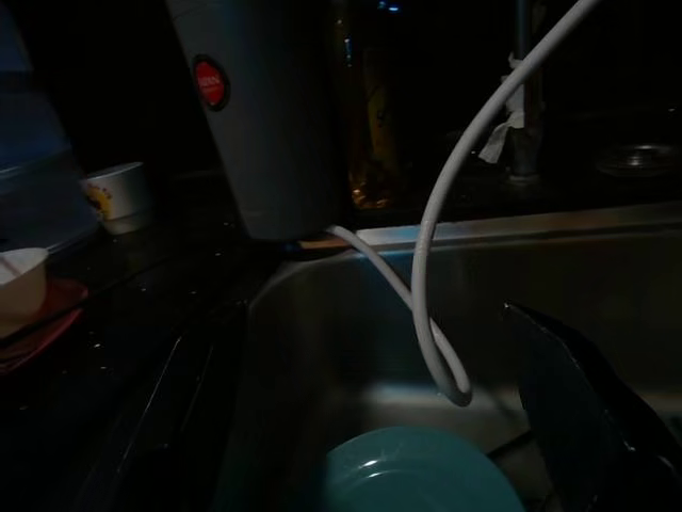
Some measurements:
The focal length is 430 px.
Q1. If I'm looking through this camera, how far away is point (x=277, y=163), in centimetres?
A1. 41.4 centimetres

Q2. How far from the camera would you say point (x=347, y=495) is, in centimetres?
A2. 39.0 centimetres

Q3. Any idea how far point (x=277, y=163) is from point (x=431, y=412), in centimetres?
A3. 32.2 centimetres

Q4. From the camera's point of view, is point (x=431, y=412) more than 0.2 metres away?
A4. Yes

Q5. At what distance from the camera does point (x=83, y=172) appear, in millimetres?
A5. 619 millimetres

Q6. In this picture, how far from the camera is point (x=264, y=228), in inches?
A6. 17.7 inches

